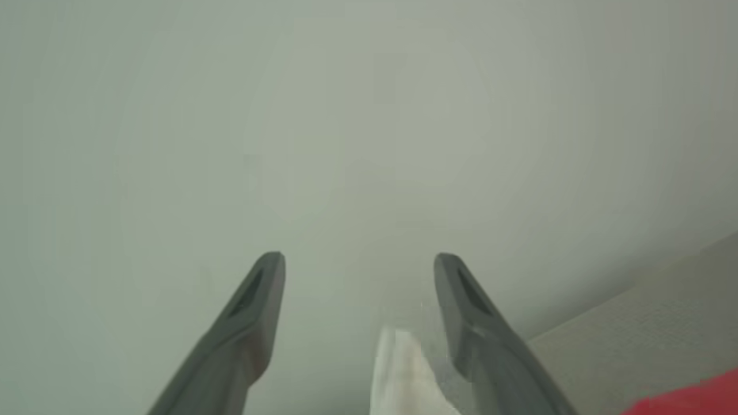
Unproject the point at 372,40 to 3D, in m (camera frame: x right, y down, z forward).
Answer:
(0.003, -0.171, 0.416)

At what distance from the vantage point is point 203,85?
36.4 cm

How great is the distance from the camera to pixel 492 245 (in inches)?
21.08

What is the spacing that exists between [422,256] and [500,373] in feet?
1.40

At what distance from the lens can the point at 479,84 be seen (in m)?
0.47

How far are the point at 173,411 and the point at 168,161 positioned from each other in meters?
0.35

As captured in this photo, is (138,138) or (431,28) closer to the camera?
(138,138)

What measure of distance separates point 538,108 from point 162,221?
468 mm

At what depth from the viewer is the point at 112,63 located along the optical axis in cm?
33.3

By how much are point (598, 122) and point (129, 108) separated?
0.58m

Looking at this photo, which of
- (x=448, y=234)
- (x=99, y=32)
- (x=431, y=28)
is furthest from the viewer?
(x=448, y=234)

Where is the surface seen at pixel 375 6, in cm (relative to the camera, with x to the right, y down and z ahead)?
(0.6, -20.3, 41.1)

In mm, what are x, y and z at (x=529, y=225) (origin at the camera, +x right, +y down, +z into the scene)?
(228, 26, 553)

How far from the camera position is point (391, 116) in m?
0.44

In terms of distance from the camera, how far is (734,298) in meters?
0.42

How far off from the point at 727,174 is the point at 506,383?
2.918 feet

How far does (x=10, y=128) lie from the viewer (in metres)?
0.31

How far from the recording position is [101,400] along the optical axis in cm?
37.6

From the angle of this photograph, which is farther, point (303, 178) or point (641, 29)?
point (641, 29)

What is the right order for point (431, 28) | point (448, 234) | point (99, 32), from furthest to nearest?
1. point (448, 234)
2. point (431, 28)
3. point (99, 32)

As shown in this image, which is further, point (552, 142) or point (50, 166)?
point (552, 142)

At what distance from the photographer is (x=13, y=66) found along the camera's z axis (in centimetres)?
30.5

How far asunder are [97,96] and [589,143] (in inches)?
23.44
